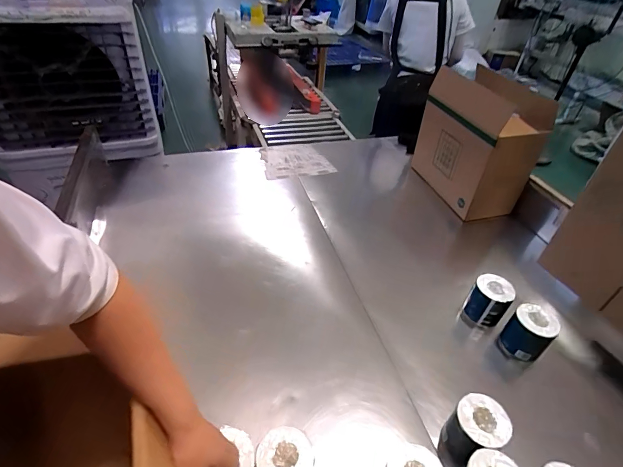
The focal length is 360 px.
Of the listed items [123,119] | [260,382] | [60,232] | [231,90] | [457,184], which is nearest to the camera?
[60,232]

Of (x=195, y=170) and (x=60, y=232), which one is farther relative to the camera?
(x=195, y=170)

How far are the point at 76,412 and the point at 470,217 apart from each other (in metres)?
1.214

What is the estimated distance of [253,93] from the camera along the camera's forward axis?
7.485 feet

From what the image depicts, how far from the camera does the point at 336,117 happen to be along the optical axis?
7.068ft

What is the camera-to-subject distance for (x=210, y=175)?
1367 millimetres

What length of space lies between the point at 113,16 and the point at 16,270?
1361 mm

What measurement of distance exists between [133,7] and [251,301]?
119.7 centimetres

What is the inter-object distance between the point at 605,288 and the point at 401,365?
52.2cm

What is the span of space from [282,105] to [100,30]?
96.2cm

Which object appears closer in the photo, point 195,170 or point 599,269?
point 599,269

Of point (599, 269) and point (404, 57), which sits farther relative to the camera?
point (404, 57)

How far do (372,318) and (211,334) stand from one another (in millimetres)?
424

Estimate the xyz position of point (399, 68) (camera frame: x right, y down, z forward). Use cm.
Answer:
(44.3, -83.2, 180.5)

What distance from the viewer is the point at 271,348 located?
90.0cm

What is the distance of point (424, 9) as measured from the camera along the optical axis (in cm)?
159.8

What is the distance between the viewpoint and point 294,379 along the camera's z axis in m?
0.823

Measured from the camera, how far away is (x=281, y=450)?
23.26 inches

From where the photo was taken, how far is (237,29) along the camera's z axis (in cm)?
193.8

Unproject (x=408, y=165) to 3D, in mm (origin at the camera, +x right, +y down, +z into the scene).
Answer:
(423, -294, 1553)

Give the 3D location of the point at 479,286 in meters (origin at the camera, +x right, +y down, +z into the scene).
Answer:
(0.414, 0.130, 0.879)

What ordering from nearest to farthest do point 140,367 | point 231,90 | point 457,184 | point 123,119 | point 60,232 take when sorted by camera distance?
point 60,232, point 140,367, point 457,184, point 123,119, point 231,90

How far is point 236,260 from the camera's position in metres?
1.138
